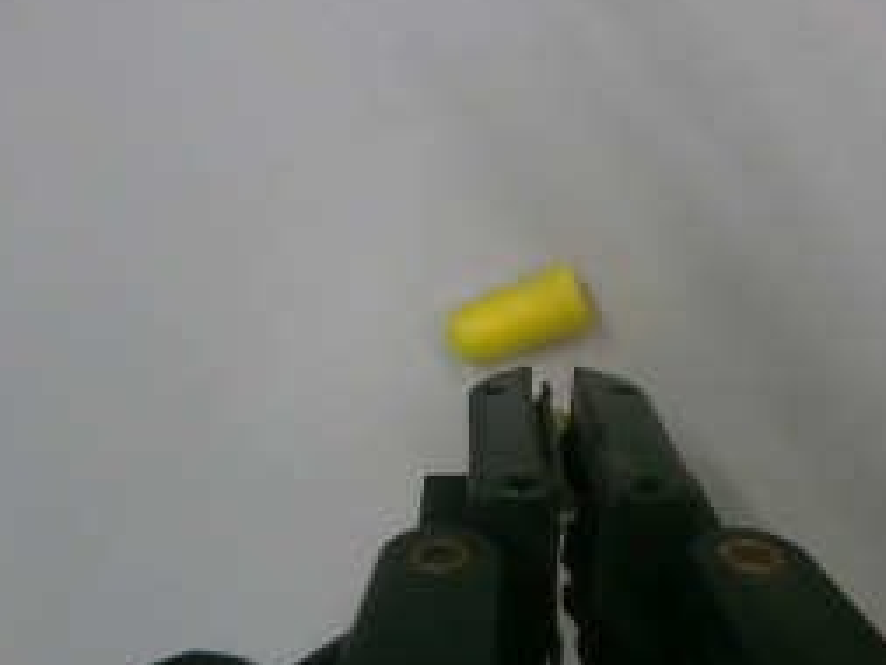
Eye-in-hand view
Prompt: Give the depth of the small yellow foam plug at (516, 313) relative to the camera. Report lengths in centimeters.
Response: 13 centimeters

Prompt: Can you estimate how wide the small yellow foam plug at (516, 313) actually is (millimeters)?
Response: 11 millimeters

